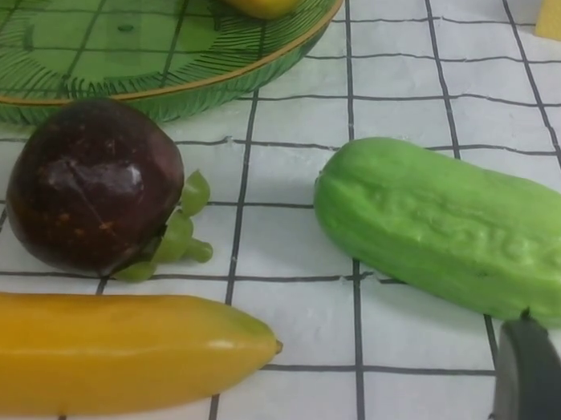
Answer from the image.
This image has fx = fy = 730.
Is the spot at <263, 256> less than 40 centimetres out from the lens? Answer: Yes
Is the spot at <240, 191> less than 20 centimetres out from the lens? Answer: No
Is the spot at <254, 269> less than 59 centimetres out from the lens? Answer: Yes
